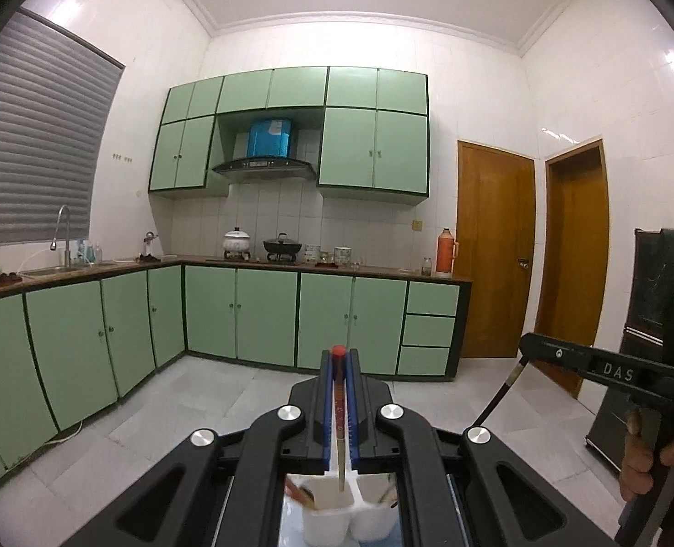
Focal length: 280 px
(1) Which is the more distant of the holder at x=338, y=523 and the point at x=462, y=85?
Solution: Farther: the point at x=462, y=85
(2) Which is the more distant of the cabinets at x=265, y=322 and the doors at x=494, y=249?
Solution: Farther: the doors
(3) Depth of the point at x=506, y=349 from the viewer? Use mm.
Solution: I'd say 2403 millimeters.
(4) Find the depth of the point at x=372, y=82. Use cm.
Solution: Maybe 179.7 centimeters.
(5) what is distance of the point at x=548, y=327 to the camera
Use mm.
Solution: About 2203 millimeters.
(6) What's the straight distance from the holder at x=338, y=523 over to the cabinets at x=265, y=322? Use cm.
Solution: ~175.3 centimeters
